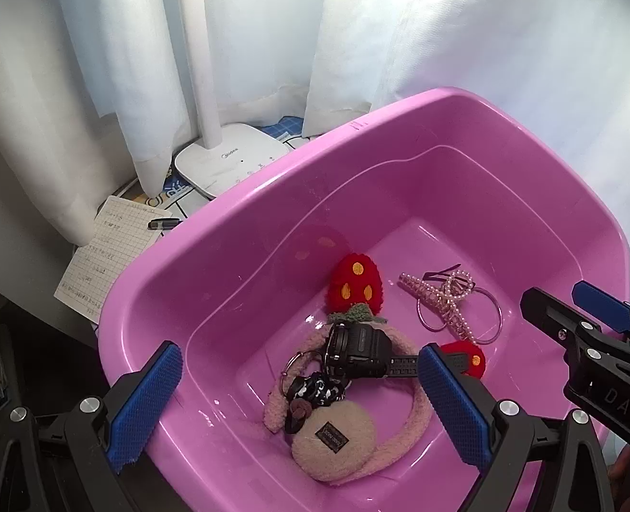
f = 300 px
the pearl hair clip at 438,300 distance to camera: 12.0 inches.
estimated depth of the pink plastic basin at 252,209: 5.5 inches.
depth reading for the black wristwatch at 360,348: 8.6 inches.
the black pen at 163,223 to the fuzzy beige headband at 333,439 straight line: 12.3 inches.
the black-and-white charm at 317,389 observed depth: 9.1 inches.
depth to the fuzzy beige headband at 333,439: 8.1 inches.
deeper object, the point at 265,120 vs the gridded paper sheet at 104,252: The point at 265,120.
